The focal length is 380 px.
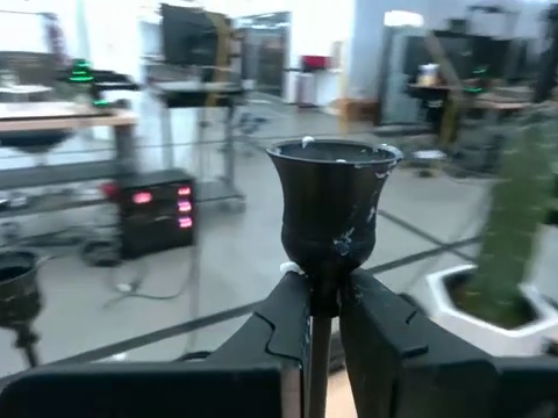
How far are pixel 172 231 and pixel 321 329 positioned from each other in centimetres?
252.4

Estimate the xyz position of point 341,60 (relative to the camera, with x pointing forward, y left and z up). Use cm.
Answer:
(584.0, -96.6, 230.1)

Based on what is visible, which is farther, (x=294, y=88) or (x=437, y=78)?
(x=294, y=88)

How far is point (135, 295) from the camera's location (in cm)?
202.7

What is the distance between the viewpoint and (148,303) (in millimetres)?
1967

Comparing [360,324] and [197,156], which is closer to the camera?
[360,324]

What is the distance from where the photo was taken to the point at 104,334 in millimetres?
1732

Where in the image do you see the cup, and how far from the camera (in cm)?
(317, 285), 9.6 cm

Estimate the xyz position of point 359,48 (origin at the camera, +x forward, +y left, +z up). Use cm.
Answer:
(568.5, -122.3, 243.7)

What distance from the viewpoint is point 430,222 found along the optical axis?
10.409ft

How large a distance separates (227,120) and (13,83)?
1.48 metres

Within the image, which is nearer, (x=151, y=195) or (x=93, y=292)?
(x=93, y=292)

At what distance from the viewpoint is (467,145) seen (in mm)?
4447

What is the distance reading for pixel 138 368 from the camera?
3.5cm

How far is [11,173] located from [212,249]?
4.314ft

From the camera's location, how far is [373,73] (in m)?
5.75

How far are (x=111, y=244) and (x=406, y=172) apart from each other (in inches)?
130.96

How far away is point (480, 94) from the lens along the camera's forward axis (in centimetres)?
443.5
